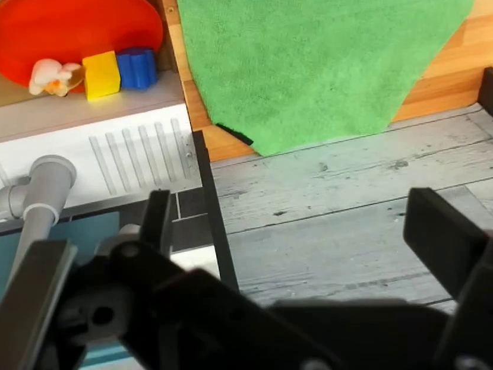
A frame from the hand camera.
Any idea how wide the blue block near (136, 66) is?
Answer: ~1.6 in
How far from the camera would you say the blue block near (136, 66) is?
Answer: ~19.7 in
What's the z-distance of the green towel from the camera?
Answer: ~18.2 in
